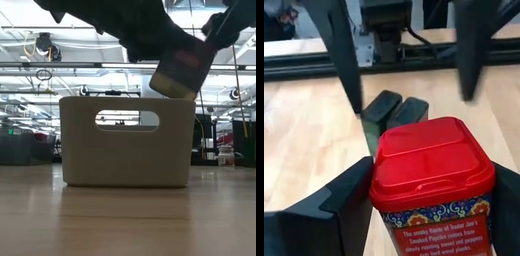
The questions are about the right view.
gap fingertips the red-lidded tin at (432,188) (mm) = 31
